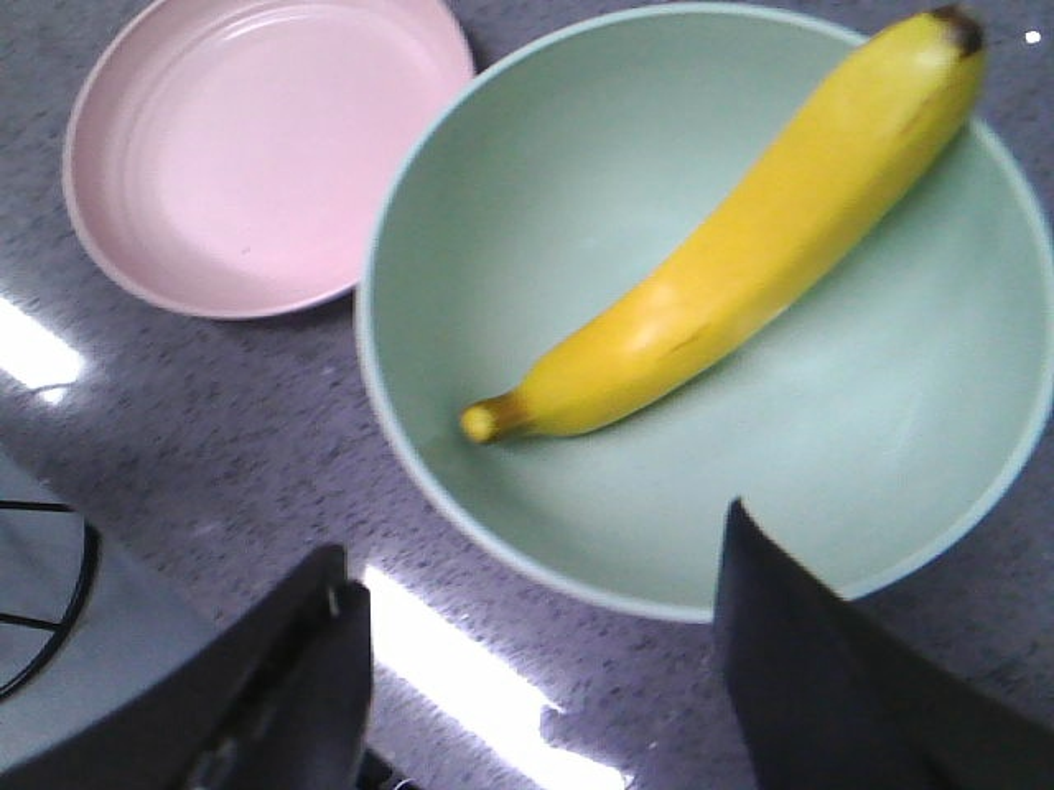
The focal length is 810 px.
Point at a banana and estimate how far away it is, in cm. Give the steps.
Location: (891, 106)
Edge pixels: (545, 433), (981, 31)
Apparent size = √((981 − 545)² + (433 − 31)²) = 593 px
Physical size ≈ 17.4 cm
Distance = focal length × physical size ÷ apparent size = 810 × 17.4 ÷ 593 = 23.8 cm
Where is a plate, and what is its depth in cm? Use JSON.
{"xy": [242, 130], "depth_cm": 39.8}
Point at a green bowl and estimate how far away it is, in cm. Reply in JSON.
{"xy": [880, 415], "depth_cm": 27.8}
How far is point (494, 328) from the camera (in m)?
0.304
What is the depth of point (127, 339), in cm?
37.3
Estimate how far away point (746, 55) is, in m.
0.271
